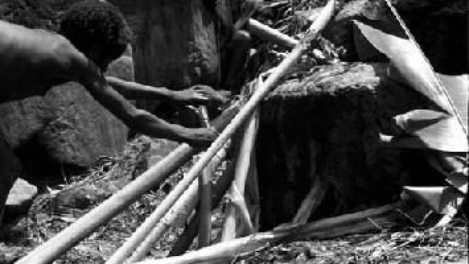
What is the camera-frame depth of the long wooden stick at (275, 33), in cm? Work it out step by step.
Opposite edges: (246, 23), (295, 46)
Physical size across the view ≈ 25.9 cm
Apparent size = √((295 - 246)² + (46 - 23)²) = 54 px
Focal length ≈ 2150 px
Distance = focal length × physical size / apparent size = 2150 × 25.9 / 54 = 1031.2 cm
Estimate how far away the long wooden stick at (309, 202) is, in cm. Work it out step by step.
Opposite edges: (324, 179), (299, 223)
Physical size across the view ≈ 22.2 cm
Apparent size = √((324 - 299)² + (223 - 179)²) = 51 px
Distance = focal length × physical size / apparent size = 2150 × 22.2 / 51 = 935.9 cm
